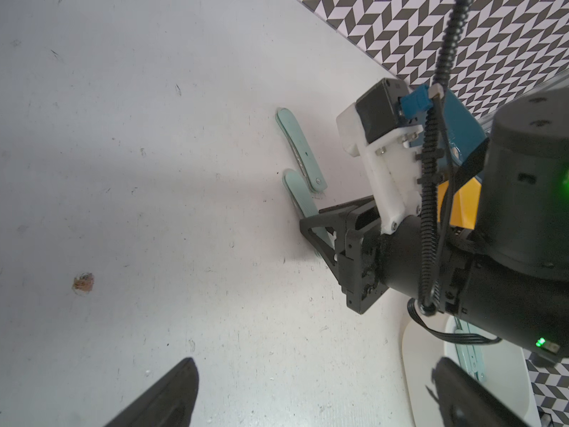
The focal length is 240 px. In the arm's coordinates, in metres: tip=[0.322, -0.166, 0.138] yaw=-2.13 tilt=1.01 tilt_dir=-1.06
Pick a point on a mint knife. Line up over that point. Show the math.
Mint knife: at (471, 356)
Spot straight below the gripper: (214, 347)
Gap right in the image ≈ 0.426 m
Gap up in the image ≈ -0.031 m
Image right, in the arm's axes = (cos(yaw), sin(yaw)) = (cos(-2.13), sin(-2.13)) = (-0.531, -0.848)
Image up, in the arm's axes = (-sin(yaw), cos(yaw)) = (0.848, -0.531)
Move = gap right · image right + gap up · image up = 0.426 · (-0.531, -0.848) + (-0.031) · (0.848, -0.531) = (-0.252, -0.345) m
Target = tip + move = (0.322, -0.166) + (-0.252, -0.345) = (0.070, -0.511) m
Length of the move = √((-0.252)² + (-0.345)²) = 0.427 m
Lined up already (within 0.02 m)? 0.427 ≥ 0.02, so no
